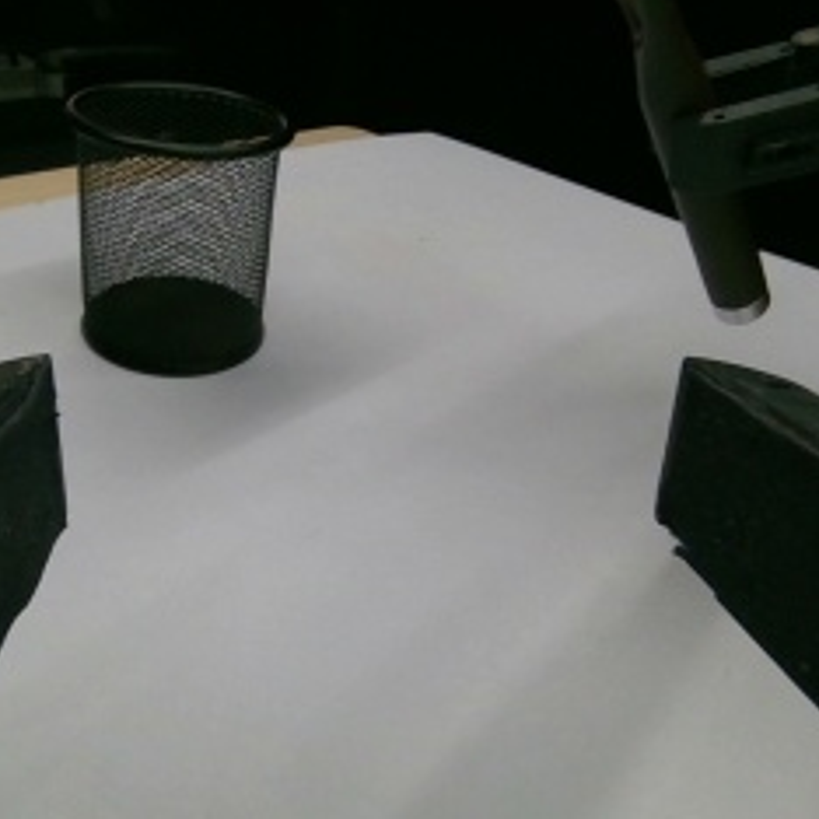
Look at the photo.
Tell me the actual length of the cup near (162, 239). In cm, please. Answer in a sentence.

The overall length of the cup near (162, 239) works out to 12.8 cm.

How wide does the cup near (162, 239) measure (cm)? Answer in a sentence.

The estimated width of the cup near (162, 239) is 7.5 cm.

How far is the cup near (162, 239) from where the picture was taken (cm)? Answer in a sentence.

The distance from the camera to the cup near (162, 239) is 28.9 cm.

